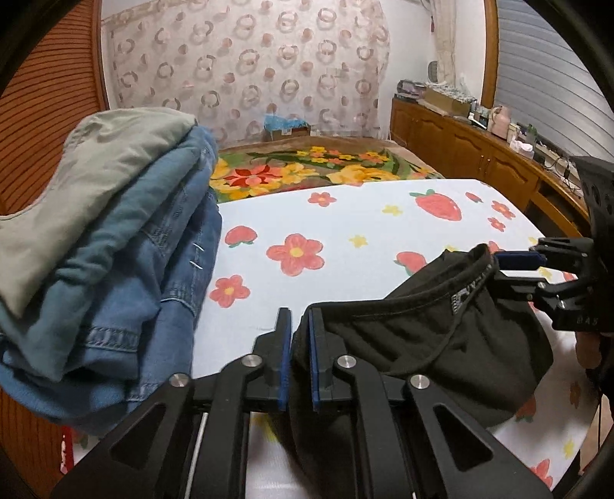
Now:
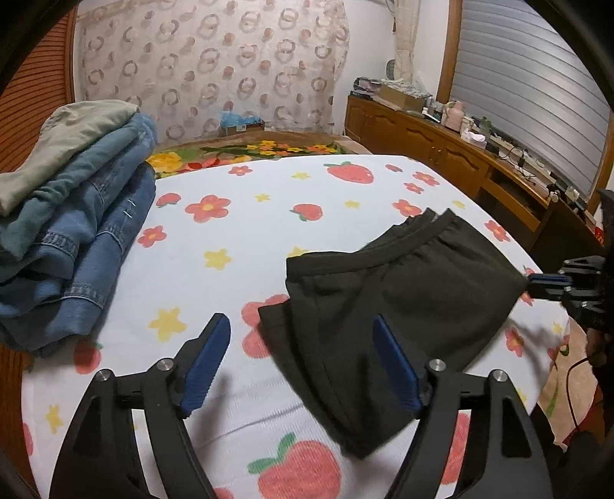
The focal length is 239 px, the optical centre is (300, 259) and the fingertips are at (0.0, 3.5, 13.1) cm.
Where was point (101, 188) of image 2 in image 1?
[161, 240]
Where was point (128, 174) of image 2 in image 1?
[191, 210]
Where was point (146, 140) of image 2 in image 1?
[208, 161]
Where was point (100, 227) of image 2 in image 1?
[164, 290]
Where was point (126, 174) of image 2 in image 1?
[189, 211]
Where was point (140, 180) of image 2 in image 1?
[203, 212]
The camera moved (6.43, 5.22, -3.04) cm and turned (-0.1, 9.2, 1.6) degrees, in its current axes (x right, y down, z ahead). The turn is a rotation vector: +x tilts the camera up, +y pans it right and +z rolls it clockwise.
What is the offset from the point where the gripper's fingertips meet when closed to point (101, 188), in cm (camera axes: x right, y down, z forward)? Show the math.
Match in image 1: (161, 240)
Lens distortion: too large to triangulate
Depth ≈ 14.6 cm
Right of the camera ≈ -17.3 cm
Down from the camera ≈ -6.1 cm
Offset = (right, down, depth) − fingertips = (-17.3, -6.1, 14.6) − (0.0, 3.5, 13.1) = (-17.3, -9.6, 1.5) cm
Between the fingers? no
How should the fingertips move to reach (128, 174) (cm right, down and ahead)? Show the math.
Match in image 1: (191, 210)
Lens distortion: too large to triangulate
Depth ≈ 18.7 cm
Right of the camera ≈ -17.8 cm
Down from the camera ≈ -8.8 cm
Offset = (right, down, depth) − fingertips = (-17.8, -8.8, 18.7) − (0.0, 3.5, 13.1) = (-17.8, -12.3, 5.6) cm
Between the fingers? no
